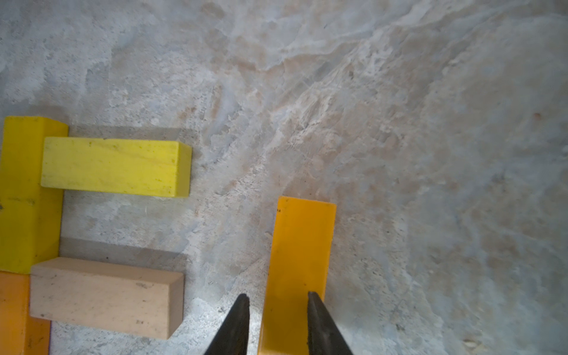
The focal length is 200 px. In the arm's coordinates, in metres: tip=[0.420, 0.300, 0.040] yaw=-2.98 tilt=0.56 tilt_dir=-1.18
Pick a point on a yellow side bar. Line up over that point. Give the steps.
Yellow side bar: pixel (40, 203)
Where the gripper would land: (277, 298)
Error right in the picture ≈ -0.151 m
Error up in the picture ≈ 0.043 m
Picture right, in the arm's axes = (cos(yaw), sin(yaw)) = (cos(-2.98), sin(-2.98)) = (-0.987, -0.161)
Picture up, in the arm's axes = (-sin(yaw), cos(yaw)) = (0.161, -0.987)
Move = error right × picture right + error up × picture up = -0.151 × (-0.987, -0.161) + 0.043 × (0.161, -0.987) = (0.156, -0.018) m
New position = tip + move = (0.420, 0.300) + (0.156, -0.018) = (0.576, 0.282) m
Distance to move = √(0.156² + (-0.018)²) = 0.157 m
Already lined up (within 0.02 m)? 0.157 ≥ 0.02, so no
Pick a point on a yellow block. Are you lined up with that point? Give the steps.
Yellow block: pixel (304, 217)
Where the gripper would land: (277, 298)
Error right in the picture ≈ 0.013 m
Error up in the picture ≈ 0.037 m
Picture right, in the arm's axes = (cos(yaw), sin(yaw)) = (cos(-2.98), sin(-2.98)) = (-0.987, -0.161)
Picture up, in the arm's axes = (-sin(yaw), cos(yaw)) = (0.161, -0.987)
Move = error right × picture right + error up × picture up = 0.013 × (-0.987, -0.161) + 0.037 × (0.161, -0.987) = (-0.007, -0.039) m
New position = tip + move = (0.420, 0.300) + (-0.007, -0.039) = (0.413, 0.261) m
Distance to move = √((-0.007)² + (-0.039)²) = 0.040 m
Lined up (within 0.02 m)? 0.040 ≥ 0.02, so no
